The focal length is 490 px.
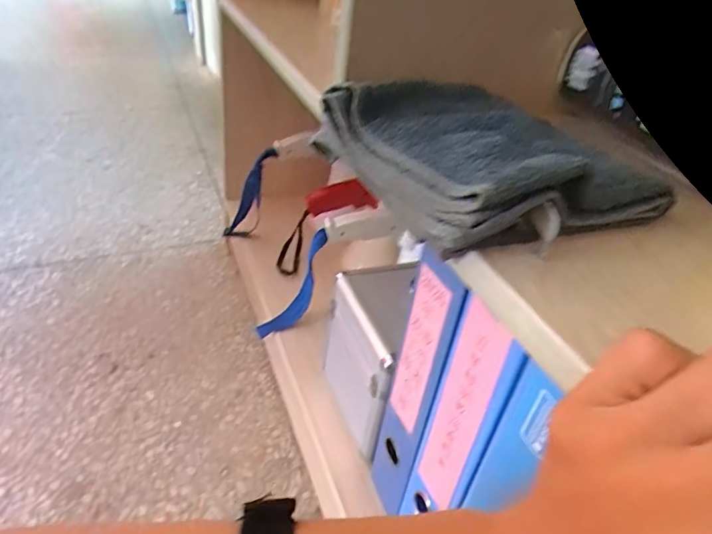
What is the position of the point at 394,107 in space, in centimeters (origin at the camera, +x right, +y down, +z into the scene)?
(2.5, -10.4, 32.3)

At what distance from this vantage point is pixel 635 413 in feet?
0.493

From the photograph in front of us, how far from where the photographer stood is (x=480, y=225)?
0.230 m

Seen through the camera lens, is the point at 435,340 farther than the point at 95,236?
No

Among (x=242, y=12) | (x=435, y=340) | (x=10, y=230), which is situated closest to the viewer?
(x=435, y=340)

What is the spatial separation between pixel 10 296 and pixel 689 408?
3.226 feet

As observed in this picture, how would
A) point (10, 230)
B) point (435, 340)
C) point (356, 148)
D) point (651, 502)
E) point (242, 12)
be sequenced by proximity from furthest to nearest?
point (10, 230) → point (242, 12) → point (435, 340) → point (356, 148) → point (651, 502)

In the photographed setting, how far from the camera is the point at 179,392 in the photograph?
0.726 m

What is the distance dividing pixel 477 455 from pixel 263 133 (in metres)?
0.899

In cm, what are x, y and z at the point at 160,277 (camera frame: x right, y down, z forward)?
(-35.9, 2.0, 90.3)

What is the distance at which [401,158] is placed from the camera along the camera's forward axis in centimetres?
28.9

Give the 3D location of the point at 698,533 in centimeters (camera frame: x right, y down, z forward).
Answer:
(8.6, 6.7, 12.3)

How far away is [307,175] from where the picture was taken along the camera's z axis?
2.723 ft

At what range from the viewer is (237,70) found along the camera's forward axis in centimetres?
81.9

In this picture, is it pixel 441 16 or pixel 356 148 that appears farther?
pixel 441 16

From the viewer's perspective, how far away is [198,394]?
2.381 ft

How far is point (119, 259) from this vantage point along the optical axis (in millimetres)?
923

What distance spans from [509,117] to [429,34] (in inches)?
4.08

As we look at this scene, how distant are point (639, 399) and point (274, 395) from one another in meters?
0.628

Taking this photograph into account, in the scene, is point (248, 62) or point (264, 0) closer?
point (264, 0)

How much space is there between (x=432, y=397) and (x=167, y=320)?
581mm

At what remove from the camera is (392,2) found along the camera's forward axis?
13.87 inches

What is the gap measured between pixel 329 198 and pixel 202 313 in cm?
31.7
